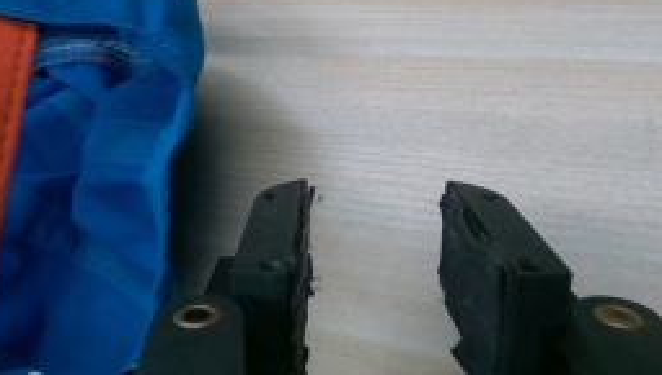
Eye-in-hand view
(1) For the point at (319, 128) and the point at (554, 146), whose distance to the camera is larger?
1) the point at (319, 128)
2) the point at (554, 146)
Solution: 1
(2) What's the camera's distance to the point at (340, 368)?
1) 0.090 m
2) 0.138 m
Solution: 2
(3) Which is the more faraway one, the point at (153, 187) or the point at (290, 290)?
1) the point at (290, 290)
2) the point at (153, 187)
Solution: 2
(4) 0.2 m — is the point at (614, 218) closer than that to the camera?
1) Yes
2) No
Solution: 1
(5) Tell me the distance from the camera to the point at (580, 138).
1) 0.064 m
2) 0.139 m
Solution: 2
